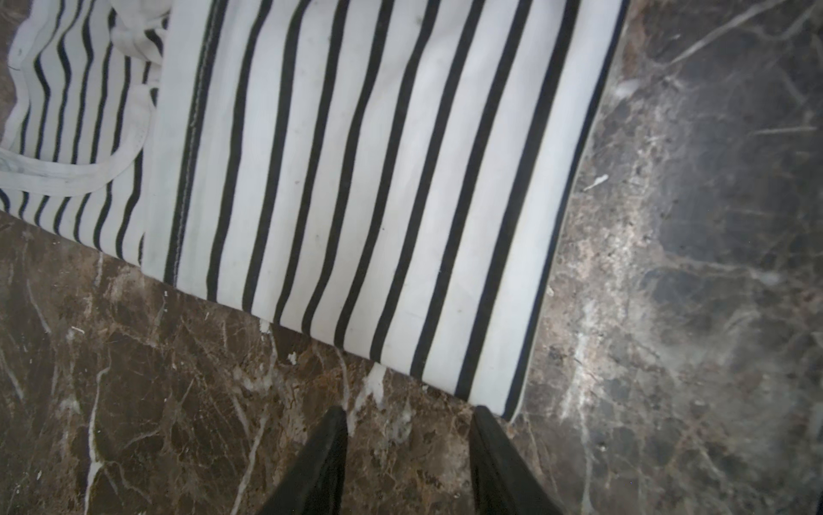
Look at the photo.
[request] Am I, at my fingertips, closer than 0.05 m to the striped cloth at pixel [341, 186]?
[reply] No.
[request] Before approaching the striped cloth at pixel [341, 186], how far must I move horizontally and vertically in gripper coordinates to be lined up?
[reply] Left 0.032 m / up 0.053 m.
